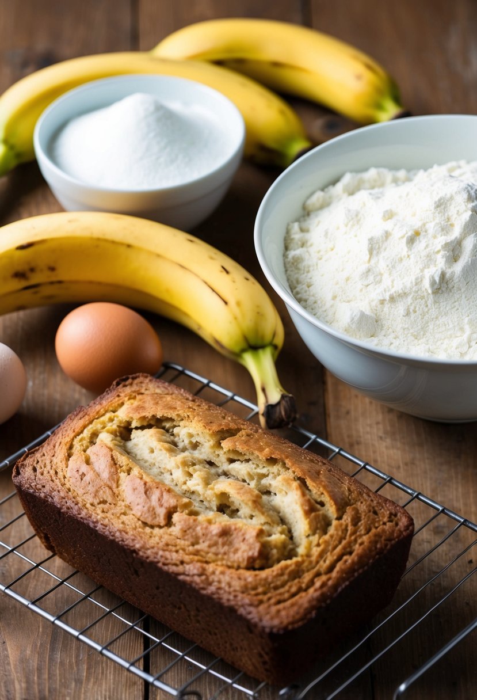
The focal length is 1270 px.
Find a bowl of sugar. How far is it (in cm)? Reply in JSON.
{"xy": [140, 148], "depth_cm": 72.1}
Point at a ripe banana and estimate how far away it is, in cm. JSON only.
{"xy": [292, 64], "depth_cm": 85.2}
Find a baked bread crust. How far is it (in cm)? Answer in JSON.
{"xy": [214, 525], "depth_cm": 55.6}
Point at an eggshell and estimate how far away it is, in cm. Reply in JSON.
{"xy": [106, 345], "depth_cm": 65.9}
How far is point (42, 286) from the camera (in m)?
0.704
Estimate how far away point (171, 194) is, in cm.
71.4
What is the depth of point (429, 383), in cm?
59.2
